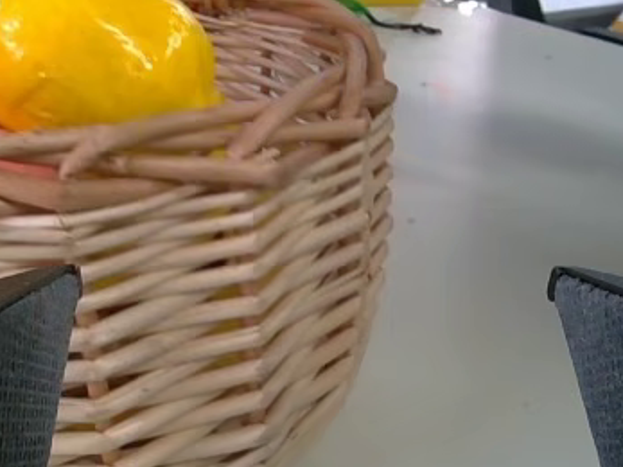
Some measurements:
[request] Which is closer to where the photo was taken from, pixel 338,343 or pixel 340,139?
[reply] pixel 340,139
[request] How much more distant than pixel 167,223 is pixel 18,123? (Unit: metres) Round it. Just the number.
[reply] 0.04
[request] Work out whether pixel 70,209 or the lemon at 76,29 is the more distant one.
[reply] lemon at 76,29
[request] Please tell me the depth of the basket wall at 148,347 as seen from the camera. (Unit: metres) Round it. Just the number.
[reply] 0.14
[request] How far does pixel 246,243 lie from the point of view of this shot? (Unit: metres) Round it. Just the number.
[reply] 0.14
